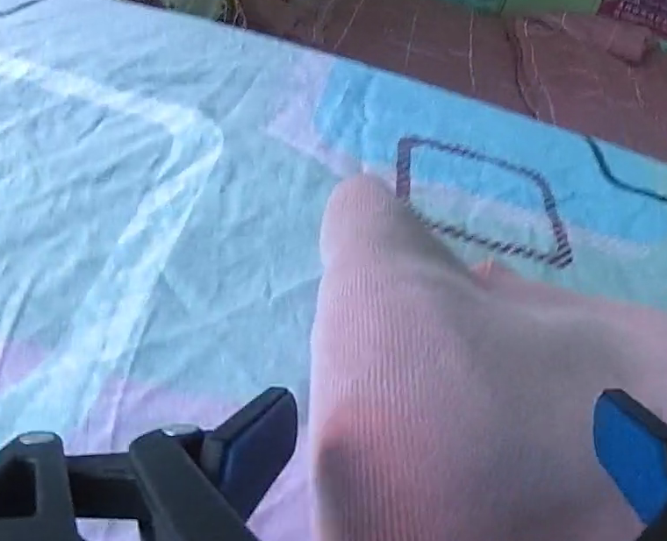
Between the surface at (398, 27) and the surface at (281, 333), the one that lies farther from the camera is the surface at (398, 27).
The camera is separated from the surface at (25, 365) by 22 cm.
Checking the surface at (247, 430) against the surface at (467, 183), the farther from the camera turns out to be the surface at (467, 183).
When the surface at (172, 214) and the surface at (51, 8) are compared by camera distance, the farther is the surface at (51, 8).
